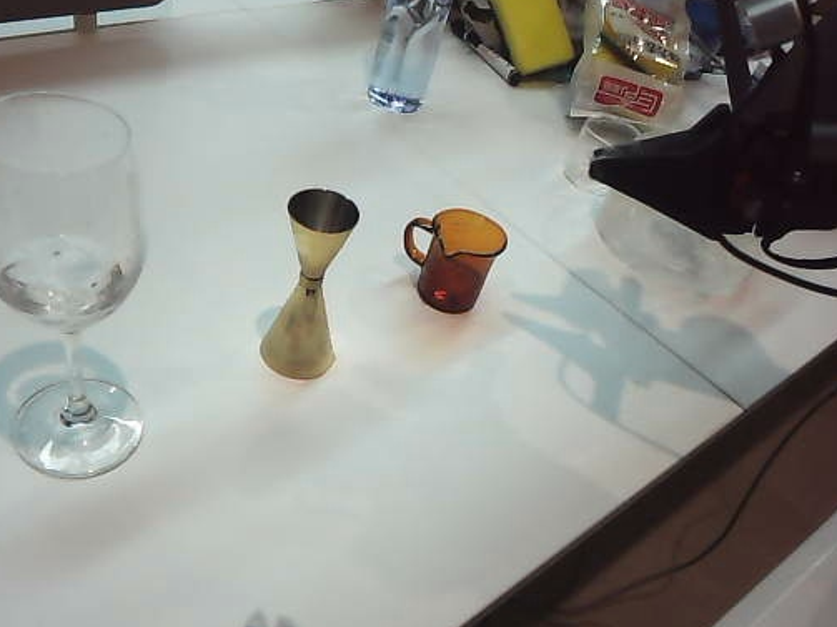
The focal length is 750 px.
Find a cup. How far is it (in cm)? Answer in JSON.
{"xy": [468, 238], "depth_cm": 59.2}
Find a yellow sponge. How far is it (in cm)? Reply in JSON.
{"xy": [528, 5], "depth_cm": 89.2}
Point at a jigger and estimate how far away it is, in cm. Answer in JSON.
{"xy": [298, 350], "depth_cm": 51.0}
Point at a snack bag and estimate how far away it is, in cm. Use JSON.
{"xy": [634, 62], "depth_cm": 83.6}
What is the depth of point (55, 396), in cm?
46.6
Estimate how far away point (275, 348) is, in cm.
51.4
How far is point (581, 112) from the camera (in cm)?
84.4
